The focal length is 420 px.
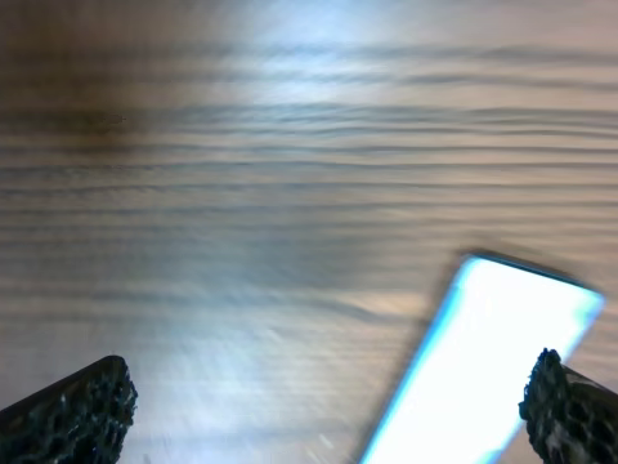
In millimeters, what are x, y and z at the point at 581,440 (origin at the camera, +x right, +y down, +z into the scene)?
(52, 40, 76)

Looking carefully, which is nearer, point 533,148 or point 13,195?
point 13,195

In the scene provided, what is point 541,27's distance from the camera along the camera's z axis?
0.140 metres

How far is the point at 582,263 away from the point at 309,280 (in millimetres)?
134

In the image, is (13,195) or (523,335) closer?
(13,195)

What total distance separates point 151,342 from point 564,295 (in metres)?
0.177

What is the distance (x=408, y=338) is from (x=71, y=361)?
5.24 inches

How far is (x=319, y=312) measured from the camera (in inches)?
6.63

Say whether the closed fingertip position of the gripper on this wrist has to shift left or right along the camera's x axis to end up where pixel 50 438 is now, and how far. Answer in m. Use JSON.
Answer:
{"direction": "left", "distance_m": 0.049}

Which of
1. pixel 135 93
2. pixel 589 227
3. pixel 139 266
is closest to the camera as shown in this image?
pixel 135 93

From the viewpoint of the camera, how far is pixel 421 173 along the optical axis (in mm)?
153

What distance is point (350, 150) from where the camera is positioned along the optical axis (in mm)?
144

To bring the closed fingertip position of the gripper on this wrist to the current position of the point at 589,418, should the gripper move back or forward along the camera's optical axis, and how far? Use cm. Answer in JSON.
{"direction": "back", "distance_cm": 2.1}

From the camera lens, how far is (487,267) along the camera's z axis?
16.7 cm

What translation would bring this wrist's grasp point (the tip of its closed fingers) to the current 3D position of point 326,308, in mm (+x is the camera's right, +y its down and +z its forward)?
(2, -3, 73)

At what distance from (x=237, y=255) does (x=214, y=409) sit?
0.237 ft

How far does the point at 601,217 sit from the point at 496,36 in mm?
102

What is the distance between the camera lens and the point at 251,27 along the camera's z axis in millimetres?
122

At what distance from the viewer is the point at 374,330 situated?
7.02 inches

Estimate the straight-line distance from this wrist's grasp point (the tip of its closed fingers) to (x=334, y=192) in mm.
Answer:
72

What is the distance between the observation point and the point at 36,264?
5.42 inches

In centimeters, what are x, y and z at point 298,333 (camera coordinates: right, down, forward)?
(-0.4, 4.1, 17.0)

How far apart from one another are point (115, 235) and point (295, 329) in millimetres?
75

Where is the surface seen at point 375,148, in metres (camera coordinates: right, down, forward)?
(0.023, -0.029, 0.145)

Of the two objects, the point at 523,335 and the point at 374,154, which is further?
the point at 523,335

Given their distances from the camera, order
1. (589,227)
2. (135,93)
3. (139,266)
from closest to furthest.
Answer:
(135,93), (139,266), (589,227)

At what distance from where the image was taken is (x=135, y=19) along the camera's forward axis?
11.6cm
